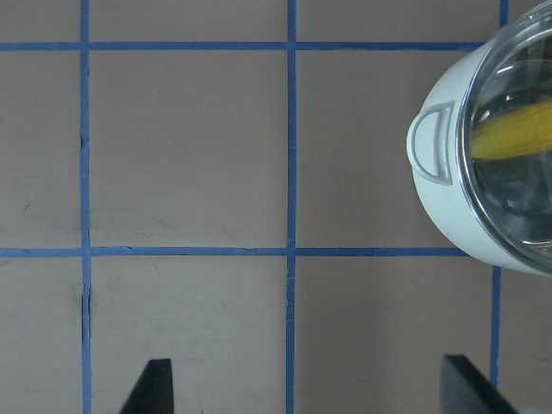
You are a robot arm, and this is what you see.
Q1. The pot located at (455, 217) is how far from the camera, in centimetres? Just the number.
A1. 40.7

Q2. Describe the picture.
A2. A white pot with a clear lid and something yellow, resembling corn, inside sits at the right on a greyish-brown surface with a blue grid, with two dark gripper fingers at the bottom edge.

Q3. Can you estimate how far pixel (412, 110) is from the pot located at (455, 217), in centimetres? Just the number.
A3. 15.8

Q4. How long would a straight line from pixel (489, 162) to pixel (215, 40) be, in centimetres? Just the number.
A4. 32.7

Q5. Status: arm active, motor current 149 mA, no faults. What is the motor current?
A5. The motor current is 149 mA.

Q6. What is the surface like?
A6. It is a flat greyish-brown surface marked with a grid of blue lines.

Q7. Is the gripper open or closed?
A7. The gripper is open, with its two fingers spread apart.

